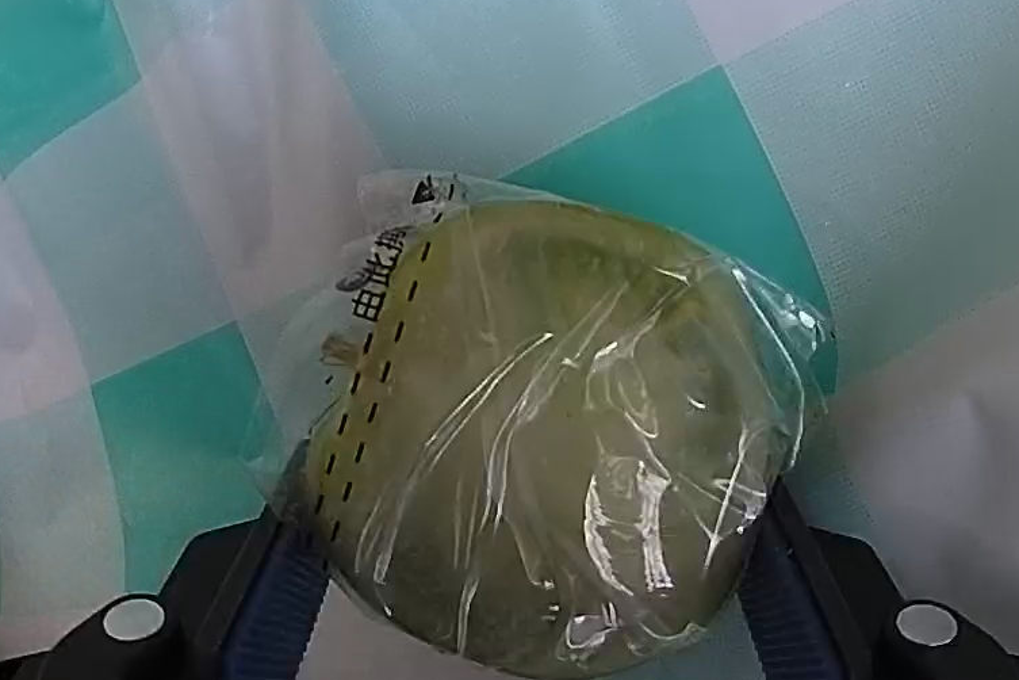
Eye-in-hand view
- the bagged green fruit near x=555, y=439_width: 2 in
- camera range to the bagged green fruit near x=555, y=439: 4 in
